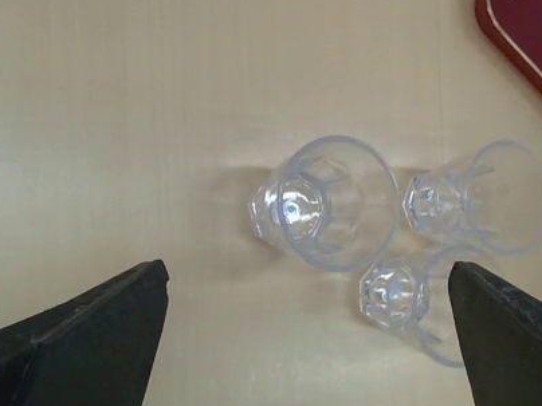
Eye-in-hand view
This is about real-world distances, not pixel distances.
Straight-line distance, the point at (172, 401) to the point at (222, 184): twelve centimetres.
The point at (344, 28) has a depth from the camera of thirty-three centimetres.
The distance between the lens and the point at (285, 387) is thirty centimetres.
